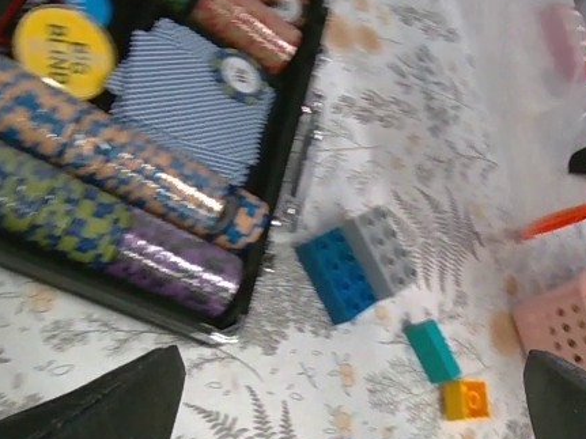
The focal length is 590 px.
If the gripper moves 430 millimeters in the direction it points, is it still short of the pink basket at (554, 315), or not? No.
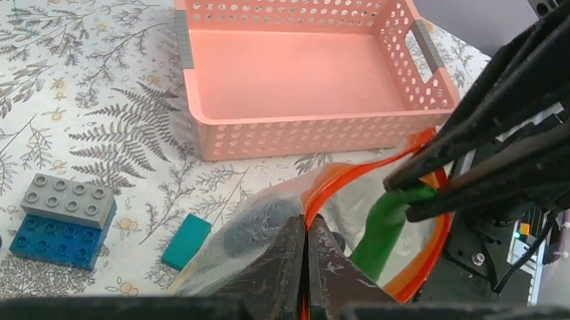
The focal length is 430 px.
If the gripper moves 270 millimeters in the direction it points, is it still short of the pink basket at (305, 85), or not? Yes.
